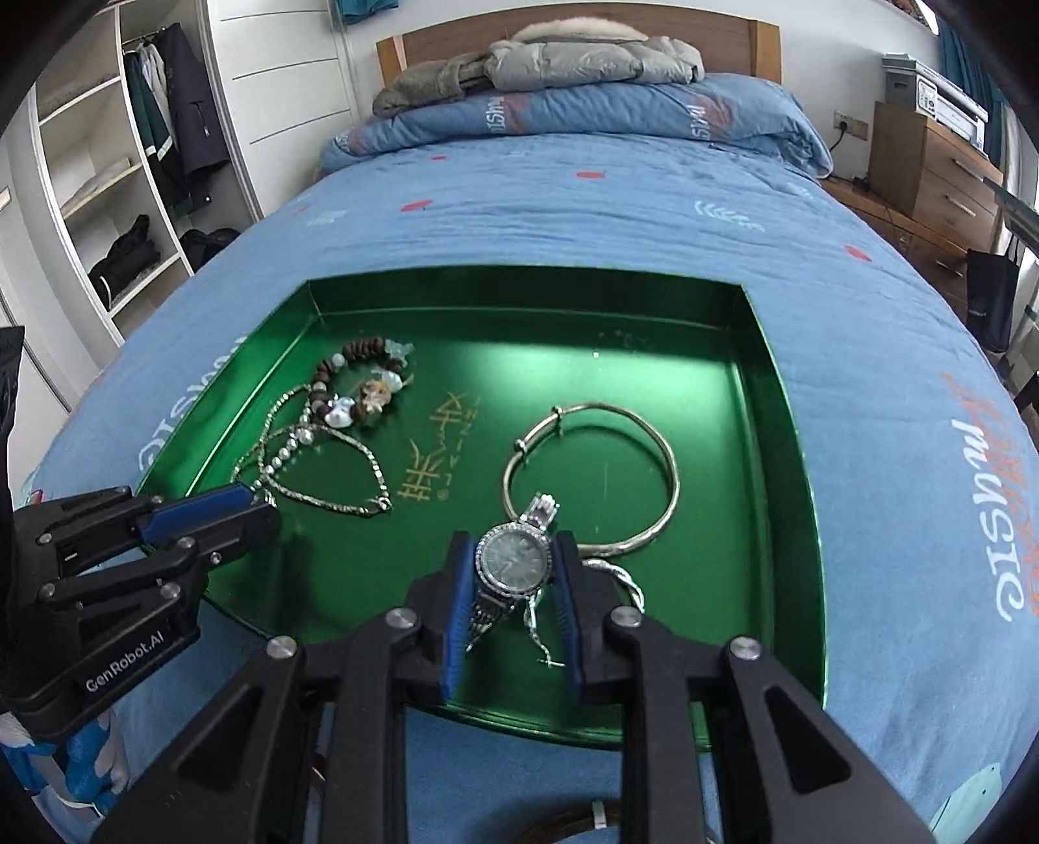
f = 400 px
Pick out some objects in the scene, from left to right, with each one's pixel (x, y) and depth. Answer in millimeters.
black bag: [199, 247], 978 mm
brown beaded bracelet: [389, 356], 219 mm
green metal tray: [497, 348], 218 mm
silver bangle: [523, 446], 163 mm
silver twisted jewelry: [619, 573], 129 mm

